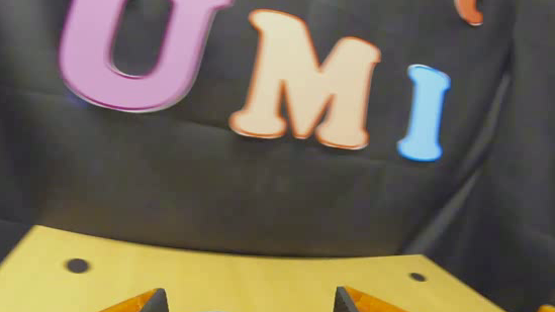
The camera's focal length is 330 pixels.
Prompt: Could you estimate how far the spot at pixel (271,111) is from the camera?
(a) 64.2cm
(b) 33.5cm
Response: a

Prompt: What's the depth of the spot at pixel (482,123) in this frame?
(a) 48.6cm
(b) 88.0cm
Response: b

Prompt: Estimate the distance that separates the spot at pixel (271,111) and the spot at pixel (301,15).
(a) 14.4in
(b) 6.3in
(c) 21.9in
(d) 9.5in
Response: d

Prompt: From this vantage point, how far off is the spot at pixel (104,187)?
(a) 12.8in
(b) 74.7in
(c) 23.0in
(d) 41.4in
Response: c

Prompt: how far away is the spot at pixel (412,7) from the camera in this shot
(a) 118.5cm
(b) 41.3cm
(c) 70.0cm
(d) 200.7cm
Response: c

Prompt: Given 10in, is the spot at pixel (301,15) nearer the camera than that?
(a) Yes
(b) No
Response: b

